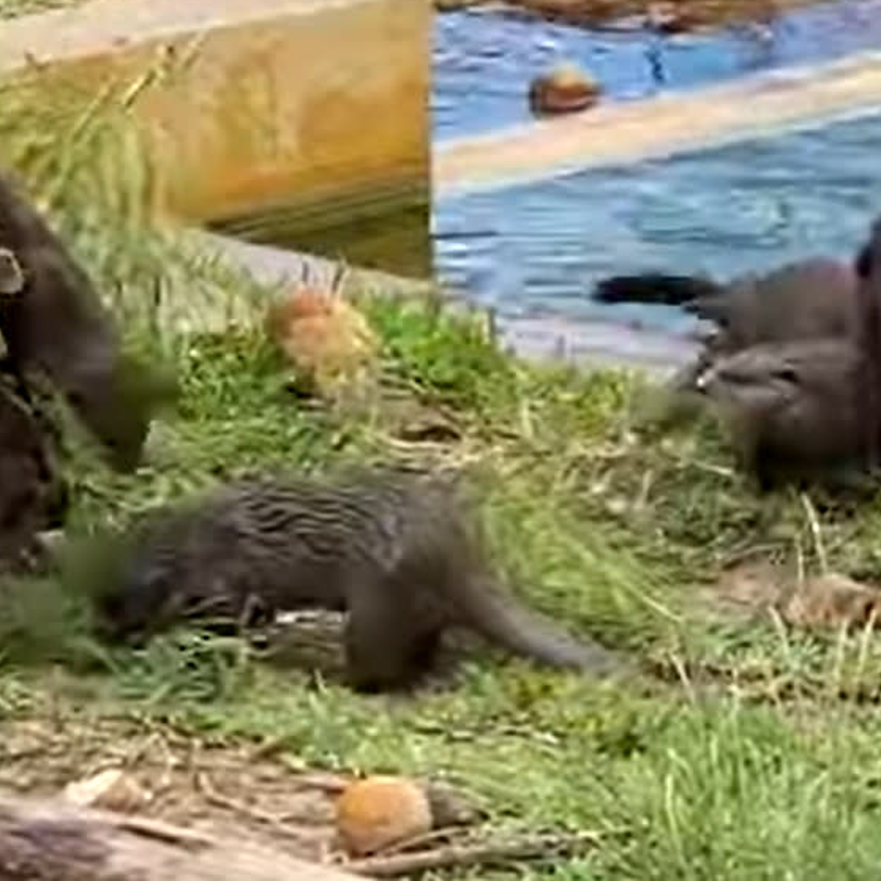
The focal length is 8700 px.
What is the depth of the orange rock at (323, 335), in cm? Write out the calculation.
Opposite edges: (293, 289), (351, 390)
True span ≈ 17.1 cm
Span in pixels = √((351 - 293)² + (390 - 289)²) = 116 px
Distance from the camera = focal length · true span / span in pixels = 8700 · 17.1 / 116 = 1282.5 cm
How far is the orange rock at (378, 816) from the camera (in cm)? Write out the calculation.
Opposite edges: (333, 818), (434, 818)
True span ≈ 9.8 cm
Span in pixels = 434 - 333 = 101 px
Distance from the camera = focal length · true span / span in pixels = 8700 · 9.8 / 101 = 844.2 cm
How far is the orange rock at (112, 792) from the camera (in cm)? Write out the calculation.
Opposite edges: (64, 786), (150, 800)
True span ≈ 8.8 cm
Span in pixels = √((150 - 64)² + (800 - 786)²) = 87 px
Distance from the camera = focal length · true span / span in pixels = 8700 · 8.8 / 87 = 880.0 cm
